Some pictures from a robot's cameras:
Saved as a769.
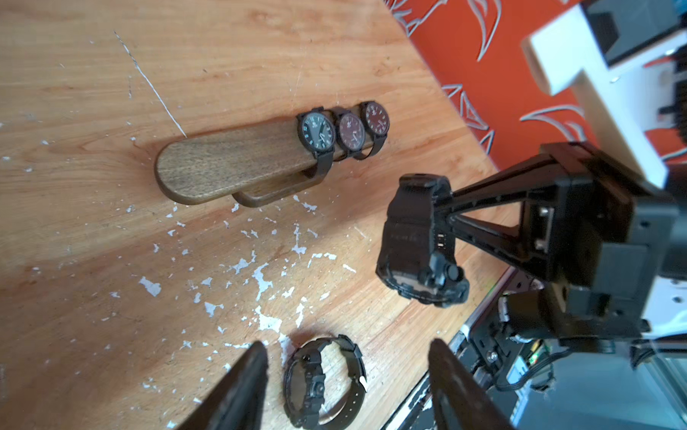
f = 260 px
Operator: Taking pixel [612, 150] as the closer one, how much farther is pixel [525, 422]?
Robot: Around 21.1 centimeters.
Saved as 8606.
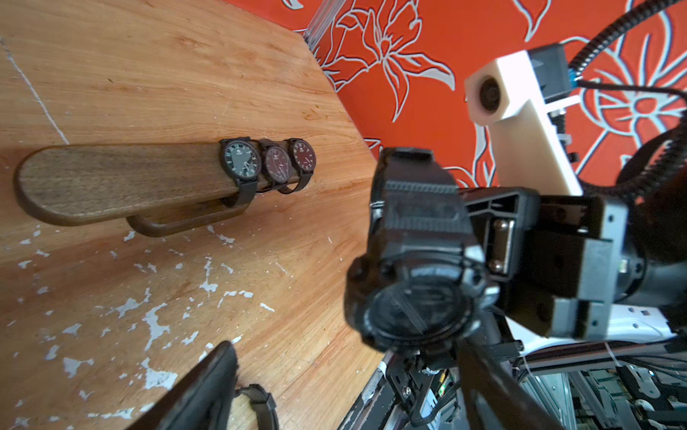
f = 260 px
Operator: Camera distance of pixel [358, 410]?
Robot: Around 32.3 centimeters.
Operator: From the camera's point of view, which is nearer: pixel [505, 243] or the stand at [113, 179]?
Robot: Pixel [505, 243].
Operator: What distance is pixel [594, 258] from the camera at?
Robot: Around 12.0 centimeters.
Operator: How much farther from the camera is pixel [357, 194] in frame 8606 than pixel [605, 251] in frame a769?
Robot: 42.0 centimeters.
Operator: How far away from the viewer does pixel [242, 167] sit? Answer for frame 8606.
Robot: Around 25.7 centimeters.
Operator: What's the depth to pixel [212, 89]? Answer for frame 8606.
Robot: Around 40.0 centimeters.
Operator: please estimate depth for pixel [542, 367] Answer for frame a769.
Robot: Around 38.5 centimeters.
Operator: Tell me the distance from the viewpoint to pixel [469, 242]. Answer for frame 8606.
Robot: Around 8.2 centimeters.
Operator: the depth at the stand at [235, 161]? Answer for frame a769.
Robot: Around 22.3 centimeters.
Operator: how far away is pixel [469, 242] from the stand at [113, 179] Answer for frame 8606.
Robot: Around 23.1 centimeters.
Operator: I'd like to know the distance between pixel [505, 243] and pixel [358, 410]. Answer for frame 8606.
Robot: Around 28.6 centimeters.
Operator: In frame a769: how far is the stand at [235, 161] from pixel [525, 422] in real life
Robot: Around 47.3 centimeters.
